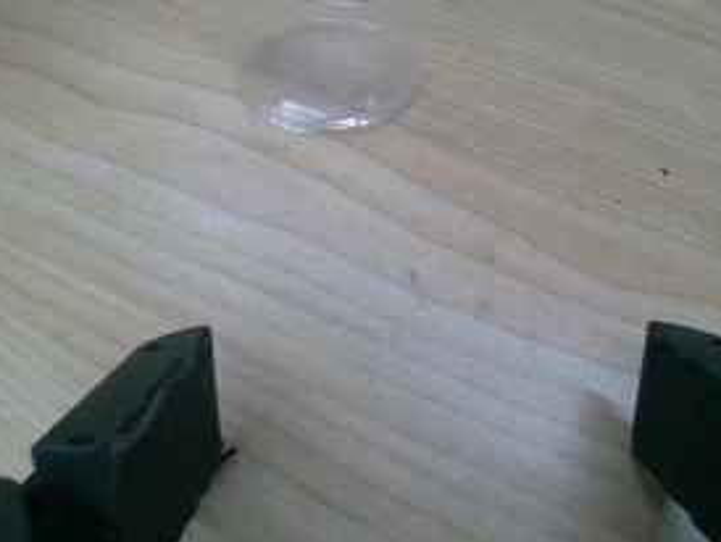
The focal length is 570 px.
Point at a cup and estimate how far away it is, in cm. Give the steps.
Position in the image: (327, 53)
Edges: (235, 65), (419, 65)
Span in the image = 419 - 235 = 184 px
Physical span ≈ 5.0 cm
Distance = focal length * physical span / span in the image = 570 * 5.0 / 184 = 15.5 cm
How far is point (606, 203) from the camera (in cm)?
13.1
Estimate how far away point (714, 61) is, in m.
0.156
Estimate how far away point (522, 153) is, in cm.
13.9
